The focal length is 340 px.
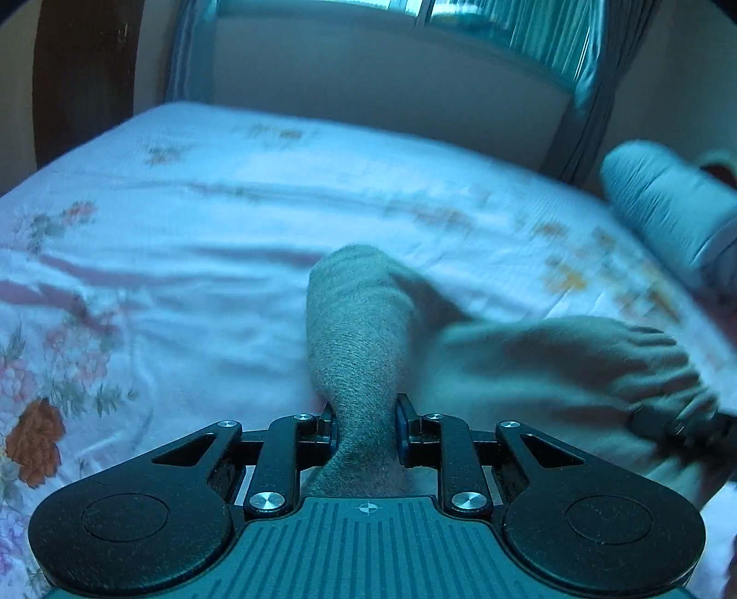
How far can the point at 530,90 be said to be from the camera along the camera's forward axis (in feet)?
3.666

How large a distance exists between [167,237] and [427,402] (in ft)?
0.972

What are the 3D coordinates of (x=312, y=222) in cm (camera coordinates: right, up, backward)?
(-6.0, 10.7, -36.9)

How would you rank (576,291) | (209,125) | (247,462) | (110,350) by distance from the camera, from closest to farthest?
1. (247,462)
2. (110,350)
3. (576,291)
4. (209,125)

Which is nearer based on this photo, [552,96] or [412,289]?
[412,289]

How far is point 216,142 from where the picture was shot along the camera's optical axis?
572 millimetres

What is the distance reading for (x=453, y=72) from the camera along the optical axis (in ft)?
3.570

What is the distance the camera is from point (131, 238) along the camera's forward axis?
0.294m

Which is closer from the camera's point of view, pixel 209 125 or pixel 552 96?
pixel 209 125

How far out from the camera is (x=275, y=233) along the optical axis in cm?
33.7

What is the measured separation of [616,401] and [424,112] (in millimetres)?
1341

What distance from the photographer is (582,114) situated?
3.557 feet

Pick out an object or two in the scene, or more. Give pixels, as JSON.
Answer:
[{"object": "rolled blanket", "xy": [663, 208]}]

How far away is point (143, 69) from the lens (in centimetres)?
94.0

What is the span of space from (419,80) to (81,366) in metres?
1.410

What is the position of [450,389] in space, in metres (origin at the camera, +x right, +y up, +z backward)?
(0.049, -0.041, -0.191)

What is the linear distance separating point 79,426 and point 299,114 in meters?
1.351

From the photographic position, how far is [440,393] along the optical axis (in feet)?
0.614
